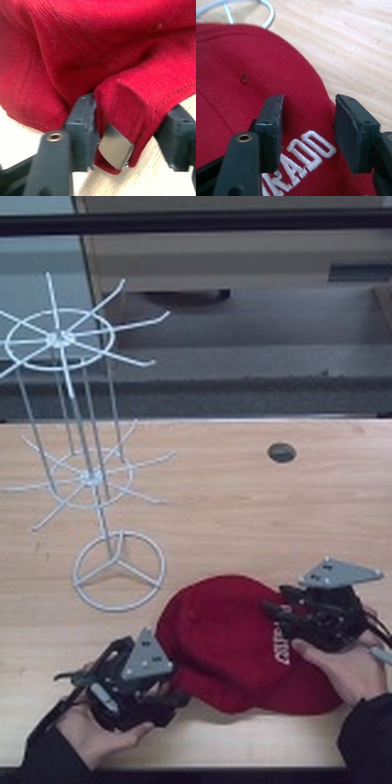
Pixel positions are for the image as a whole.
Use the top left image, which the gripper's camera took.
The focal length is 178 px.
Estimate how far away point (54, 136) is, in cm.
7.0
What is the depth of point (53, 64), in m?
0.082
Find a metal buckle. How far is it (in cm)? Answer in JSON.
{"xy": [115, 146], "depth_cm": 8.6}
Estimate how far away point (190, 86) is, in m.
0.081
